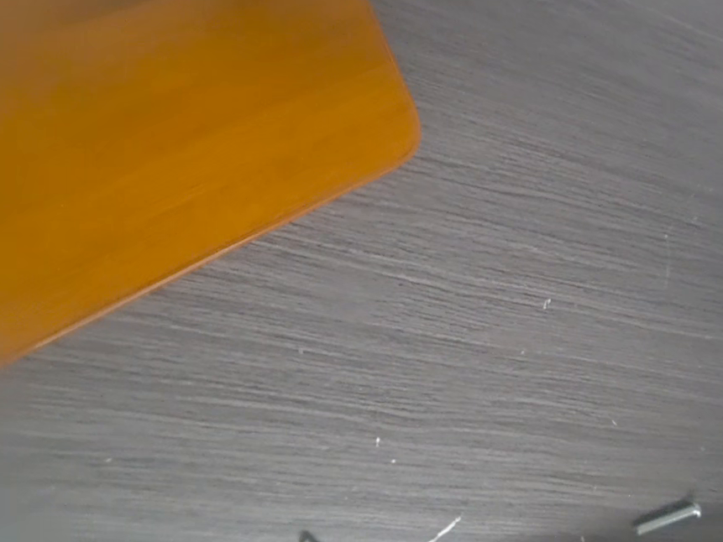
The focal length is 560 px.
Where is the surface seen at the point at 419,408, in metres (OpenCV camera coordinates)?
(0.029, 0.064, 0.271)

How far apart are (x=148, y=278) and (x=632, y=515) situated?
276 millimetres

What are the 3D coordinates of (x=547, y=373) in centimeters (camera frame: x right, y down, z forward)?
(10.0, 5.2, 29.0)

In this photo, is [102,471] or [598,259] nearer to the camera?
[102,471]

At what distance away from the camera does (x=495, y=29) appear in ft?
0.99

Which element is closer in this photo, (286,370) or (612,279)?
(286,370)

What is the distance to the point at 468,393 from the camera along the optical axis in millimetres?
278

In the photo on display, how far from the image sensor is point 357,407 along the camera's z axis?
26.4 centimetres

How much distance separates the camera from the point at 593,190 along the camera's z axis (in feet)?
1.01

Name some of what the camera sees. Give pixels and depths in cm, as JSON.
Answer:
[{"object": "orange shelf", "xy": [109, 151], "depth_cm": 24.5}]

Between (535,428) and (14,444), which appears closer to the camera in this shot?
(14,444)

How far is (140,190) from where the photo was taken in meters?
0.25

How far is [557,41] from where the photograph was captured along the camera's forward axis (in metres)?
0.31

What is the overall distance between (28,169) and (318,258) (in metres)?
0.12

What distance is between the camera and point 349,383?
26.4 centimetres

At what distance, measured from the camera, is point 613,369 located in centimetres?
29.9

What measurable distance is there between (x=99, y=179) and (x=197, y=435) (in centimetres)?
10.8

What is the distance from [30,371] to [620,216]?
0.970 feet
